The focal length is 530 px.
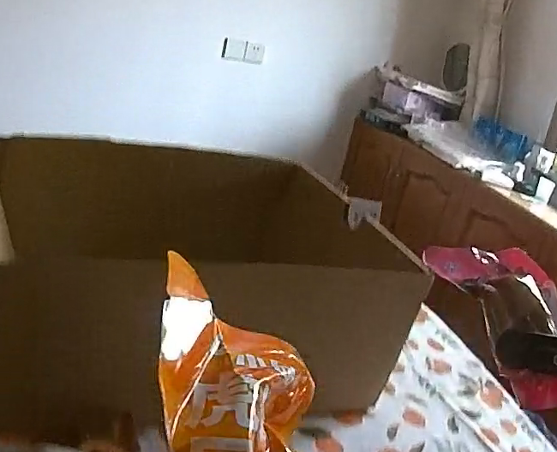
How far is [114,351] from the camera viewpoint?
0.891 feet

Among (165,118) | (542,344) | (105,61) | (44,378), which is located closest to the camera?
(542,344)

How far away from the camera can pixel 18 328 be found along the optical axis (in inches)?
9.54

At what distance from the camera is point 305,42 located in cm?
216.6

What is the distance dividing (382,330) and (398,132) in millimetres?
1930

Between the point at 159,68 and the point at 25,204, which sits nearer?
the point at 25,204

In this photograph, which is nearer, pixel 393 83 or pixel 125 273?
pixel 125 273

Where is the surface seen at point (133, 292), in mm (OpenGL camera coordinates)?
(-74, -33, -260)

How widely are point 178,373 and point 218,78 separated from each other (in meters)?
2.092

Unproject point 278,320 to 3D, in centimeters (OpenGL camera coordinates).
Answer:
(0.0, -5.5, -30.5)

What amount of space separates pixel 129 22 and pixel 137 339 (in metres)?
1.868

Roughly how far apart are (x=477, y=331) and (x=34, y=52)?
1.867 m

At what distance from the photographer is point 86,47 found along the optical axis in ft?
6.034

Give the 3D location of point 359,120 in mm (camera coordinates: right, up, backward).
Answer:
(371, 494, -2377)

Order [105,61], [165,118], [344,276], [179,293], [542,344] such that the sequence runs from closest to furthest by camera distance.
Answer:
1. [179,293]
2. [542,344]
3. [344,276]
4. [105,61]
5. [165,118]

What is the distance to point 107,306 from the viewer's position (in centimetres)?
25.7

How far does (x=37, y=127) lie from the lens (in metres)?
1.881

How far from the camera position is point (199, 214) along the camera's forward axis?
1.681 feet

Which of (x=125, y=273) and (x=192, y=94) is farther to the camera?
(x=192, y=94)

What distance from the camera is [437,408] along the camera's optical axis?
41.2 cm

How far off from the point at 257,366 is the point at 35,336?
0.170 metres

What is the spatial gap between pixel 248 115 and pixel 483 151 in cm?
96.1

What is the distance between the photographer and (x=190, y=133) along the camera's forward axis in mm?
2146
